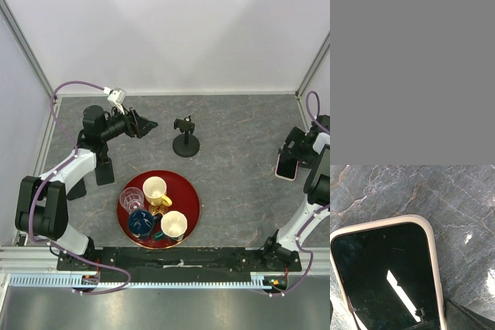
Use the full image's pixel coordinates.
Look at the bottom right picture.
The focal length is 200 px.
sideways alignment to the phone @ 389,302: right by 0.1 centimeters
